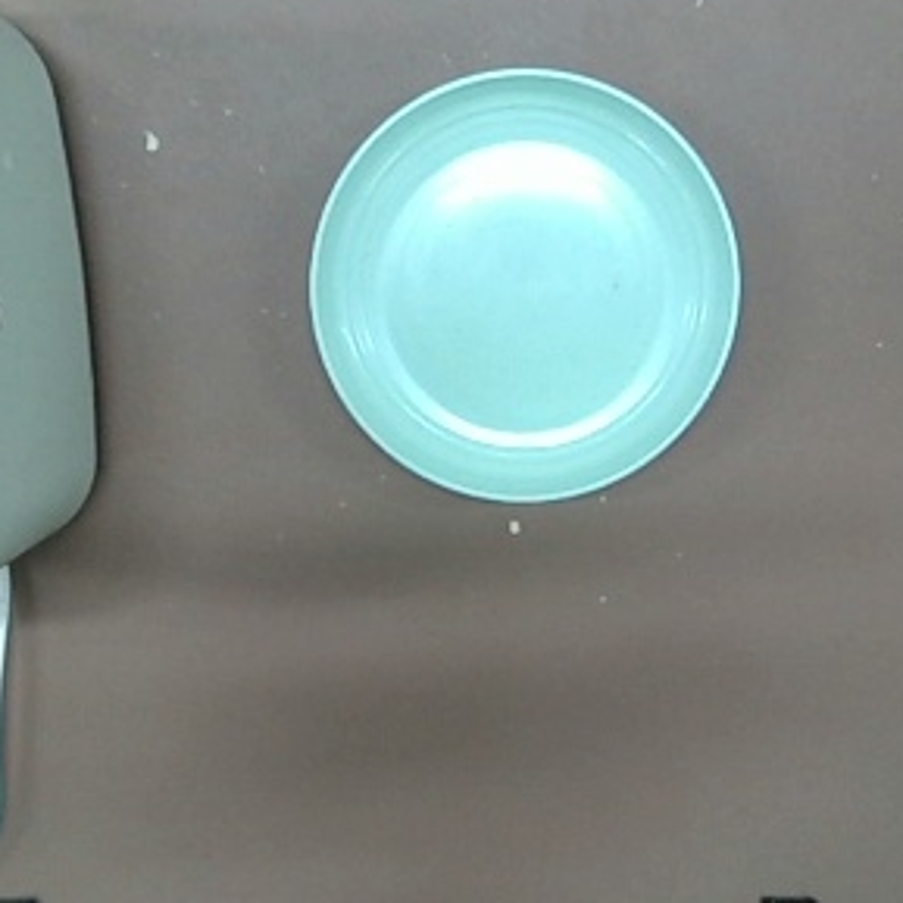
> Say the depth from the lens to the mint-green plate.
Roughly 0.575 meters.
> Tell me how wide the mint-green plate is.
Close to 0.198 meters.
